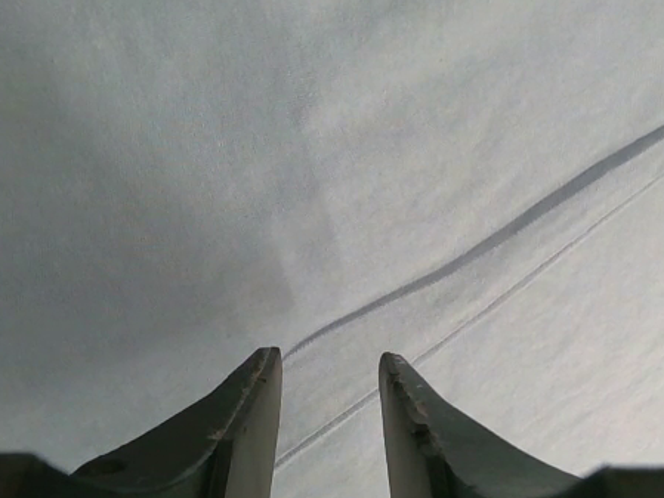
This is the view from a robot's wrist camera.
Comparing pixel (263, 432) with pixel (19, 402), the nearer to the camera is pixel (263, 432).
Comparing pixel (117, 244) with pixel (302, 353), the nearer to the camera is pixel (117, 244).
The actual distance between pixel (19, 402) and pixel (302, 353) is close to 81 mm.
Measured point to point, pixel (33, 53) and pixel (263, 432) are 97 mm apart.
